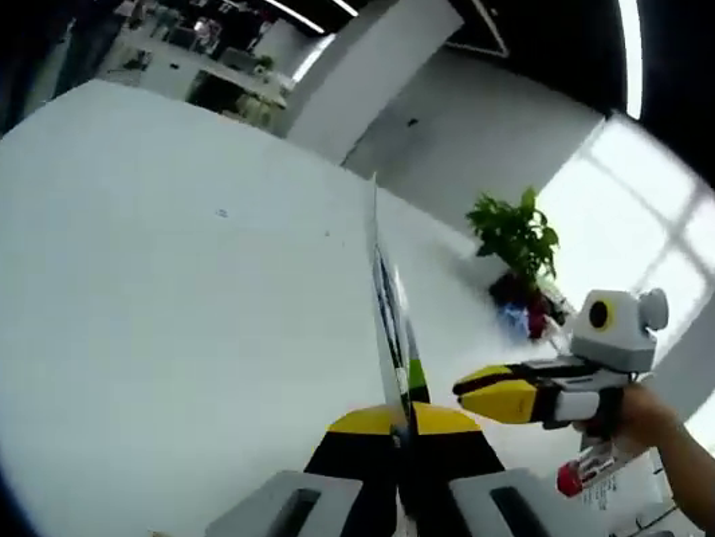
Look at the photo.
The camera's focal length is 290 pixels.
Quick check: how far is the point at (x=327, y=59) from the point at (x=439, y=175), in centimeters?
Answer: 157.4 cm
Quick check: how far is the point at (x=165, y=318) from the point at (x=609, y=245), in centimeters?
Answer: 251.1 cm
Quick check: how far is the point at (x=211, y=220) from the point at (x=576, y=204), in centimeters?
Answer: 245.8 cm
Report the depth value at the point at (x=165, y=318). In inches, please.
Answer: 7.7 in
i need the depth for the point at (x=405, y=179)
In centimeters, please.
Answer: 286.2 cm
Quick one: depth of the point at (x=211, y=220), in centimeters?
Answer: 33.1 cm
